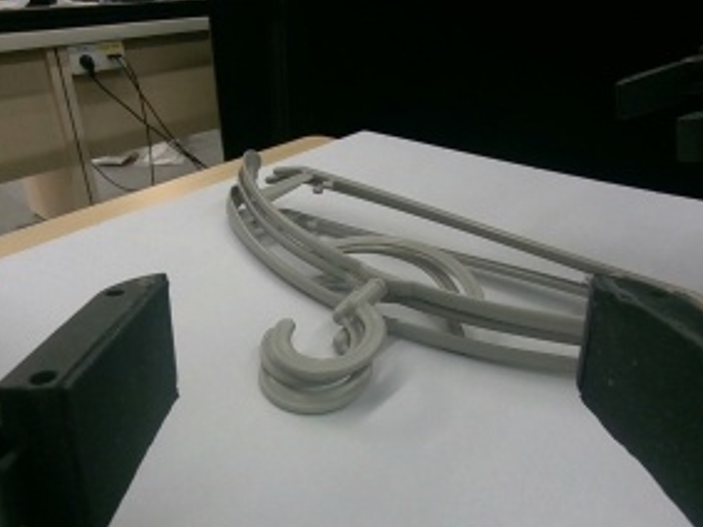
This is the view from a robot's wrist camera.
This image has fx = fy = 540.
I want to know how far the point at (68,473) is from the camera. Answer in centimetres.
6.5 centimetres
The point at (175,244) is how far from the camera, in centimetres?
44.9 centimetres
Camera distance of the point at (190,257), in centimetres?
42.9 centimetres
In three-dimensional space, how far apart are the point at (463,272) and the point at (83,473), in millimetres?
329 millimetres
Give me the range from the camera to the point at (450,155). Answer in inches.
25.7 inches
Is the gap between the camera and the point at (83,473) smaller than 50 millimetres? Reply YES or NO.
NO
